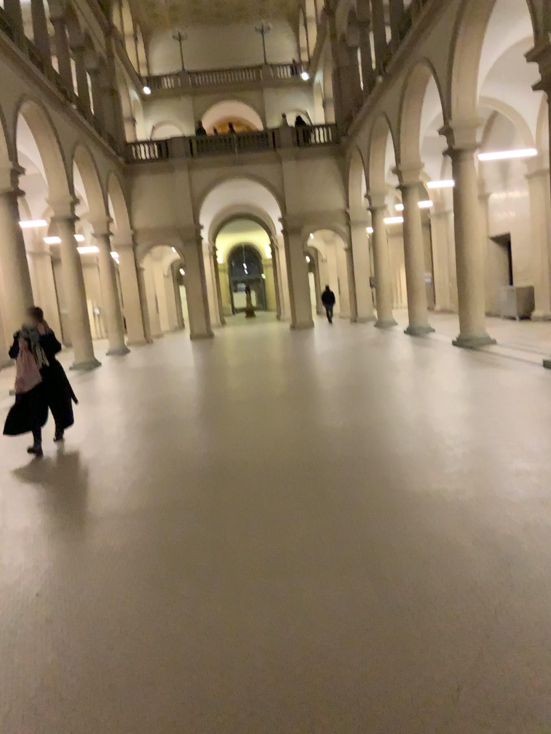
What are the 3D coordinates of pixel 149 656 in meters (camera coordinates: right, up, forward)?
(-0.57, -1.35, 2.77)

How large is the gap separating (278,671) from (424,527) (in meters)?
1.65

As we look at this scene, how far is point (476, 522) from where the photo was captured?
155 inches

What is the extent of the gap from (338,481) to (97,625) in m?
2.39

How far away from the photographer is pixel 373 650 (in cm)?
266

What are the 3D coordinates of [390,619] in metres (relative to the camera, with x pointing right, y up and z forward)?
(0.55, -1.24, 2.89)

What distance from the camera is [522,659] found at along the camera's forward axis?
251 centimetres

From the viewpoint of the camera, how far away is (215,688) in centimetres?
250

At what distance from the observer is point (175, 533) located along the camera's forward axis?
422 centimetres

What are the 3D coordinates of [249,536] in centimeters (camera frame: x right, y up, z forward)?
(-16, -117, 404)

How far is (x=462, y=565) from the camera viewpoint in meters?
3.37

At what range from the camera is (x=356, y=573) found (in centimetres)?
338

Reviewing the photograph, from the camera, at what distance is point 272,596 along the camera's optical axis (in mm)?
3211

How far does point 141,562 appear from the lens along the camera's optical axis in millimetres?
3797
